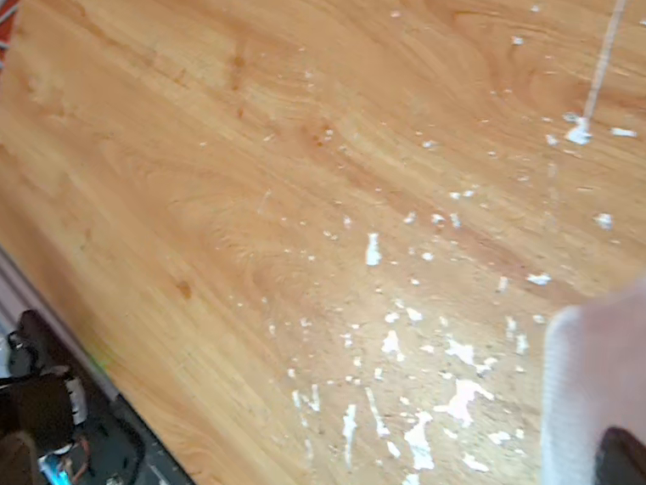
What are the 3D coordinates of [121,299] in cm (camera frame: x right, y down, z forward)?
(-17.8, 4.3, 52.0)

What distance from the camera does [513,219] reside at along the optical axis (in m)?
0.323

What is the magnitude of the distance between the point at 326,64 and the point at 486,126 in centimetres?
12.0

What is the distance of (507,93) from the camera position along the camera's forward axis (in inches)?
12.46

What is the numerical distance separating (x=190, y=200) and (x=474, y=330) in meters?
0.242

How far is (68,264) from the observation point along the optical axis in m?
0.562

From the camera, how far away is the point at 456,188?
34.0 cm

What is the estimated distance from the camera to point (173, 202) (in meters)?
0.475

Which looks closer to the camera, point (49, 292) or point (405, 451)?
point (405, 451)

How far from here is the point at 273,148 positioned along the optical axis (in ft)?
1.353

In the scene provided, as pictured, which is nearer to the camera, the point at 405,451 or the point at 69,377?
the point at 405,451

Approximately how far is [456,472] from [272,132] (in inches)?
9.24

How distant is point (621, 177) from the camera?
0.953 feet

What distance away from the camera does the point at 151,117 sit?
0.483 metres

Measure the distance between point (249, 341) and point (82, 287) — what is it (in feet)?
0.683

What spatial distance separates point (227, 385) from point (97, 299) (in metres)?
0.169

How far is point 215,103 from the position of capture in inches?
17.35

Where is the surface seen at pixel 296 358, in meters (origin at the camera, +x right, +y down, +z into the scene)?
(-0.019, 0.072, 0.417)

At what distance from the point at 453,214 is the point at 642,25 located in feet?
0.449

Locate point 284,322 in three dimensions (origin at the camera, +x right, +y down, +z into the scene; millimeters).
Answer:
(-27, 49, 420)
